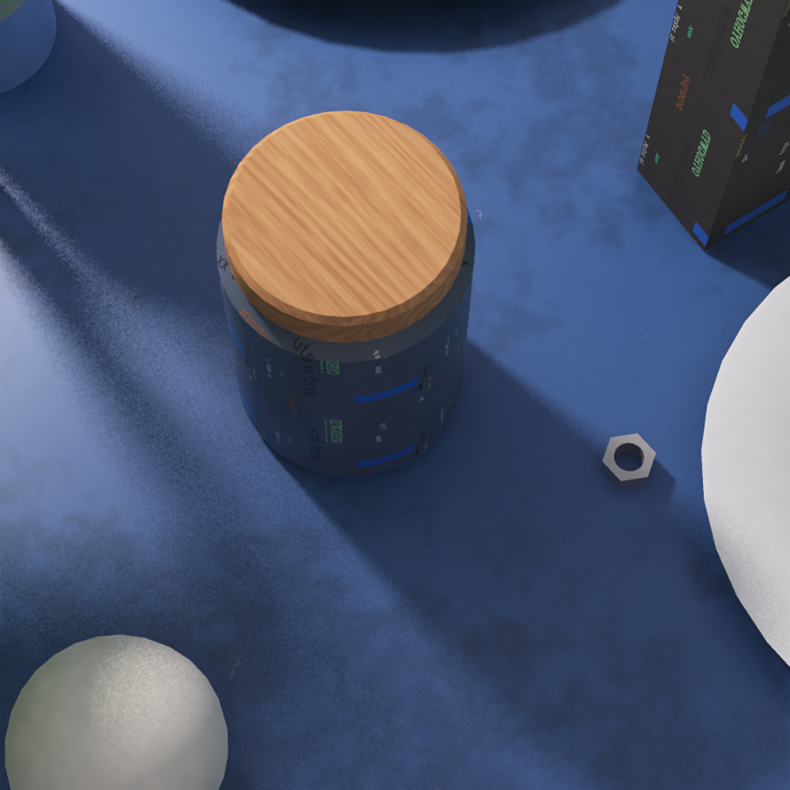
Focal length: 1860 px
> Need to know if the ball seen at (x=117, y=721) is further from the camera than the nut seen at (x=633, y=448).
no
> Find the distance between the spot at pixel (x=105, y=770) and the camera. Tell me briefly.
Depth: 20.8 inches.
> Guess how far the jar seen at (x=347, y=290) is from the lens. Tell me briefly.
About 20.9 inches from the camera.
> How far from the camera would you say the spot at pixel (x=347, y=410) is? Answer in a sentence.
That's 22.7 inches.
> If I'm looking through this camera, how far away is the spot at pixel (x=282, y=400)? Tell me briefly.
Depth: 23.0 inches.
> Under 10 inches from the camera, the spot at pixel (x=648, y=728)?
no
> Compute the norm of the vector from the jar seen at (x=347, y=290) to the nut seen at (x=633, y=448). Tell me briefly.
Straight line: 5.8 inches.
